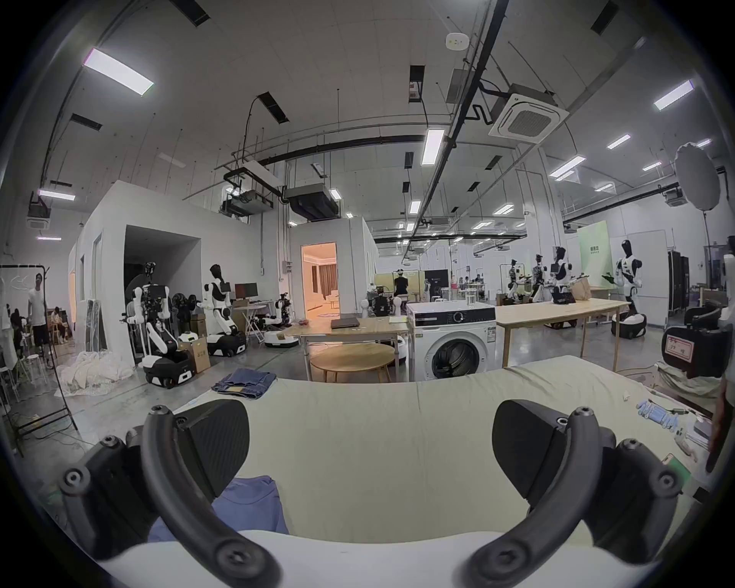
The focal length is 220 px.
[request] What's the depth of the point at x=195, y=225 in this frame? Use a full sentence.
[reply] From where the picture was taken, the point at x=195, y=225 is about 3588 millimetres away.
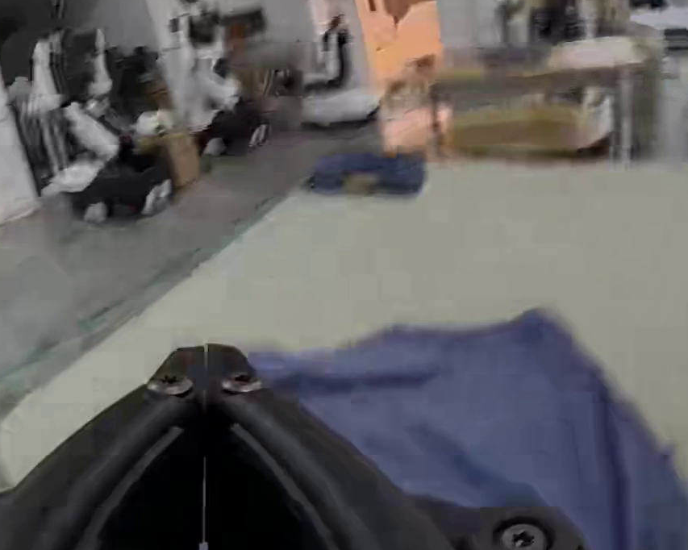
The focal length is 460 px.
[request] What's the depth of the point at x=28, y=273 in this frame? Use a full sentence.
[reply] From where the picture was taken, the point at x=28, y=273 is about 2127 millimetres away.
